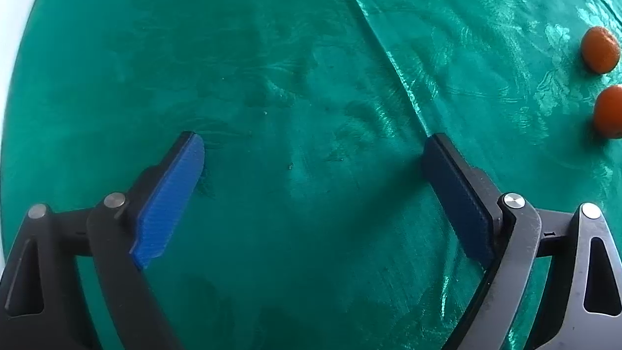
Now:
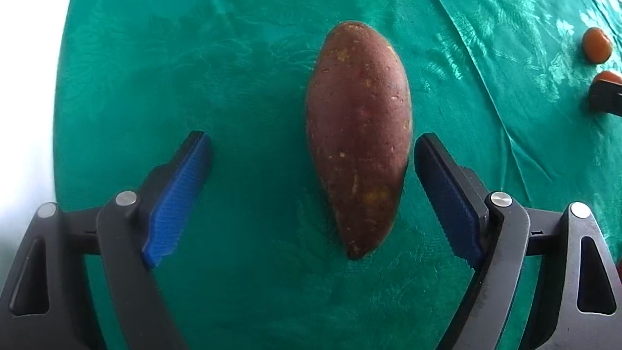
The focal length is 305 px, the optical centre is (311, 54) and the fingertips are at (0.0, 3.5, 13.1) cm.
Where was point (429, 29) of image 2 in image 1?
[354, 74]
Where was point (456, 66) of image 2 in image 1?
[389, 120]
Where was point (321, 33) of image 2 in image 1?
[212, 97]
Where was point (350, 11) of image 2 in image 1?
[250, 64]
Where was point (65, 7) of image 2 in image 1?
[7, 79]
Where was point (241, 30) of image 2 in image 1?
[135, 99]
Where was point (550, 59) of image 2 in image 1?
[535, 83]
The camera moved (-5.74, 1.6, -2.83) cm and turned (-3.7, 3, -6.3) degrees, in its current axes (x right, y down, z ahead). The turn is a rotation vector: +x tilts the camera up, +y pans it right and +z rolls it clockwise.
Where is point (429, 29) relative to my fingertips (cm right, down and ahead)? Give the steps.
In image 1: (354, 74)
Lens distortion: too large to triangulate
Estimated depth ≈ 16.7 cm
Right of the camera ≈ 6.9 cm
Down from the camera ≈ -1.4 cm
From the fingertips = (right, down, depth) - fingertips = (6.9, -1.4, 16.7) - (0.0, 3.5, 13.1) = (6.9, -4.9, 3.6) cm
Would the fingertips close on that exact spot? no
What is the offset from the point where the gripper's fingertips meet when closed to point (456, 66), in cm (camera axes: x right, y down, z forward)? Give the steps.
In image 1: (389, 120)
Lens distortion: too large to triangulate
Estimated depth ≈ 15.5 cm
Right of the camera ≈ 8.0 cm
Down from the camera ≈ 0.7 cm
From the fingertips = (right, down, depth) - fingertips = (8.0, 0.7, 15.5) - (0.0, 3.5, 13.1) = (8.0, -2.8, 2.4) cm
Would the fingertips close on that exact spot? no
